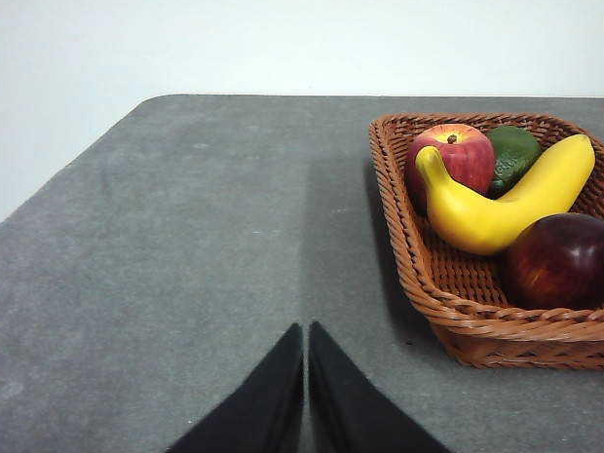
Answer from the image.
Is pixel (170, 67) farther from the camera than pixel (94, 294)? (yes/no) yes
In this picture, how far from the camera is pixel (283, 97)? 70 cm
depth of pixel (233, 433) 7 cm
So how far away from us is pixel (367, 248) in this picture? 35 cm
Can you estimate how far pixel (233, 433) is from pixel (283, 97)? 67 cm
Need the farther of pixel (76, 87) and pixel (150, 250) from the camera. pixel (76, 87)
Report the point-to-point distance between pixel (76, 87) and pixel (94, 294). 51 cm
